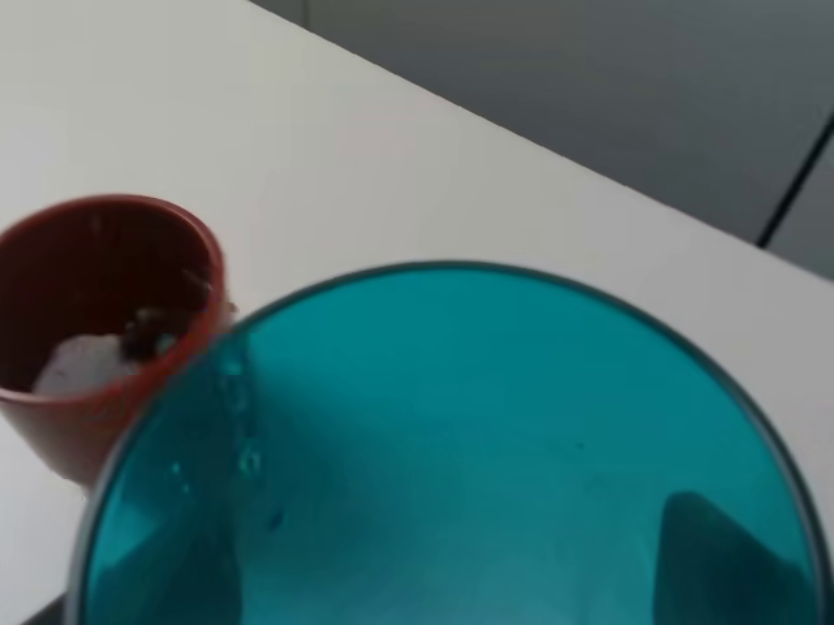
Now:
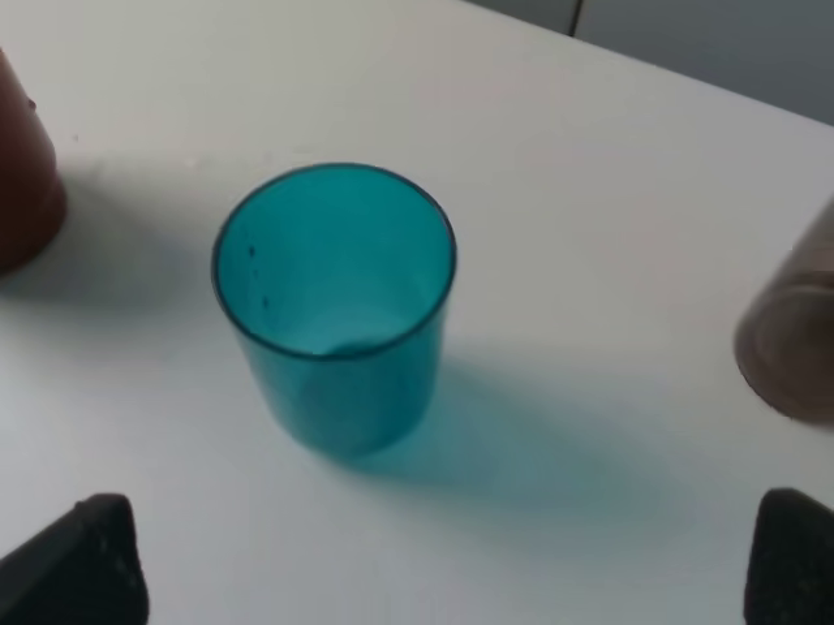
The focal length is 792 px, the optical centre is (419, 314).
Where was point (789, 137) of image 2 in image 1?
out of view
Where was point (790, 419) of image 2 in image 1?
out of view
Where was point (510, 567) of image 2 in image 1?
out of view
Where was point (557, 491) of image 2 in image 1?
out of view
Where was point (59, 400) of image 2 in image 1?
out of view
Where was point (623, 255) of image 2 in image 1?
out of view
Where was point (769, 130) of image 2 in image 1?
out of view
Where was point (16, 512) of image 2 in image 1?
out of view
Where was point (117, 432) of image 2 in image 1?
out of view
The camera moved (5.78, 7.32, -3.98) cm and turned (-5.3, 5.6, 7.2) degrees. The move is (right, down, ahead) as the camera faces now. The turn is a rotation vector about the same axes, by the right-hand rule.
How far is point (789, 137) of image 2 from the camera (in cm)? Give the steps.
Same point in image 1: out of view, so can't triangulate
Depth by eye ≈ 40.1 cm
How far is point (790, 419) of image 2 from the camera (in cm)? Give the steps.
Same point in image 1: out of view, so can't triangulate
Depth by eye ≈ 32.6 cm
